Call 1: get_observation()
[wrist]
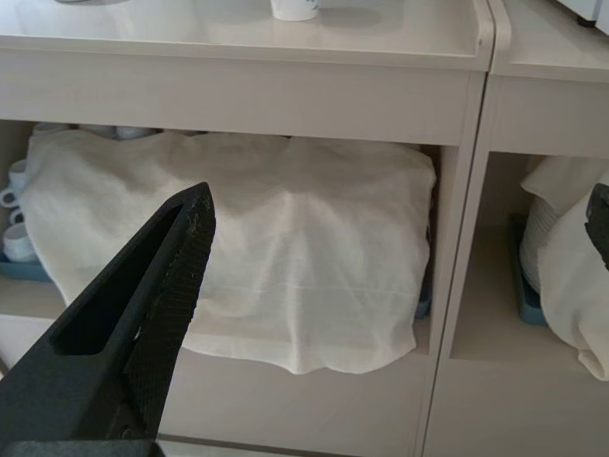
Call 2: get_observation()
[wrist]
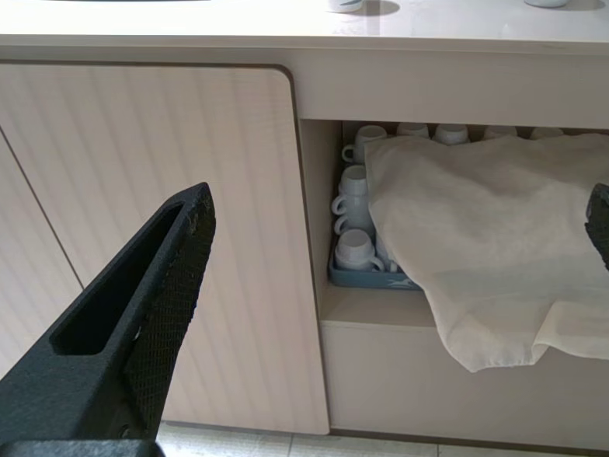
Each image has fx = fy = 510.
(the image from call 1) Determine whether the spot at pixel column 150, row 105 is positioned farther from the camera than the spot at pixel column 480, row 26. yes
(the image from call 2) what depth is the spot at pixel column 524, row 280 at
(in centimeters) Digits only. 82.3
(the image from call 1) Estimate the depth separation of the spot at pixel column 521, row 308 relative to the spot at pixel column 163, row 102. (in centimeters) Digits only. 24.0
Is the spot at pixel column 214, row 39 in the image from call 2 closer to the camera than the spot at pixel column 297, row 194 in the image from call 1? yes
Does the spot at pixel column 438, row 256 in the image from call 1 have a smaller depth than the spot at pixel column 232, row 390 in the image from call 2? yes
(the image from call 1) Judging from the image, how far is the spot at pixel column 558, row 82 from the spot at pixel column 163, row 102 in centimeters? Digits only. 42.1
